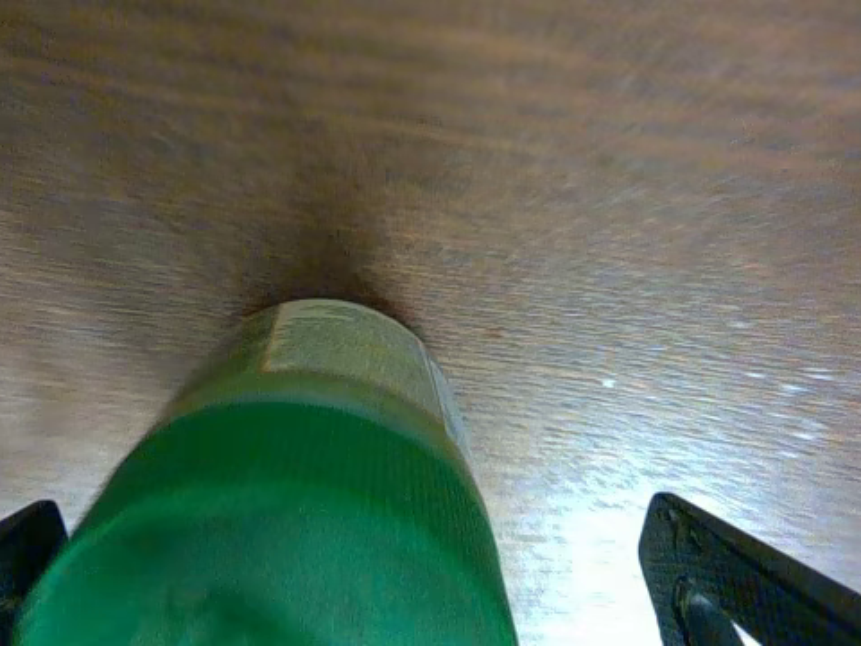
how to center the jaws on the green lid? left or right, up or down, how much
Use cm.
left by 0.8 centimetres, then up by 2.1 centimetres

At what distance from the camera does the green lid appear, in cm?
6.7 centimetres

